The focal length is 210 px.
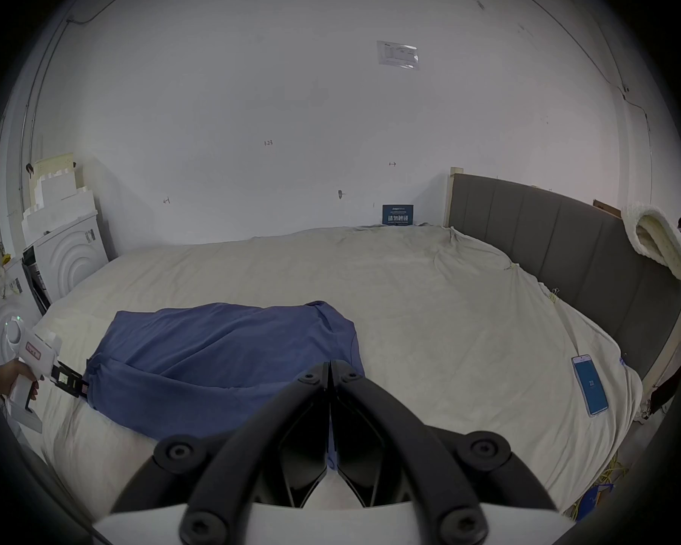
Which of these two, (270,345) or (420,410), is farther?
(270,345)

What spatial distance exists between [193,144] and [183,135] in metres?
0.090

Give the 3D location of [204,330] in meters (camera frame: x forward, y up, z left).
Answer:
(0.389, -0.126, 0.289)

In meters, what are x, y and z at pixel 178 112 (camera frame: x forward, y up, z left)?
(0.688, 0.834, 0.838)

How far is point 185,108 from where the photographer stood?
68.8 centimetres

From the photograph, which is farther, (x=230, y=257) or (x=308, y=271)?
(x=230, y=257)

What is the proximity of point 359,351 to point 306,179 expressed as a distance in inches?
34.21

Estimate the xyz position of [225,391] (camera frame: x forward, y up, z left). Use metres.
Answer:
(0.271, -0.187, 0.179)

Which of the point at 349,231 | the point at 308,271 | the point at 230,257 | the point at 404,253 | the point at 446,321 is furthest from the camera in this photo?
the point at 349,231

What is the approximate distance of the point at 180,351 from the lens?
0.329 metres

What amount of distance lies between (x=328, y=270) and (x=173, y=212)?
1000mm

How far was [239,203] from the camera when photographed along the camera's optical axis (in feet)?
3.197

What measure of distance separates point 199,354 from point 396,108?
1.233 metres

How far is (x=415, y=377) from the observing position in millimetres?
315

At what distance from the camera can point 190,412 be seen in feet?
0.753

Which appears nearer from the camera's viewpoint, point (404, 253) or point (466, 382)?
point (466, 382)

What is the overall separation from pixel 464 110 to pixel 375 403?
1.419 m

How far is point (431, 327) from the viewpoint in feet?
1.352

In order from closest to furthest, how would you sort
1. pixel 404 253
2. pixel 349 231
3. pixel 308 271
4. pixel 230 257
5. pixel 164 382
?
1. pixel 164 382
2. pixel 308 271
3. pixel 404 253
4. pixel 230 257
5. pixel 349 231

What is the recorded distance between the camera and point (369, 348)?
14.83 inches

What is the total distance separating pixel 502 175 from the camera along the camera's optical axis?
1037 millimetres

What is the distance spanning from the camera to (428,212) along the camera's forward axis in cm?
111.6

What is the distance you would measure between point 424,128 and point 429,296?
92.4 cm
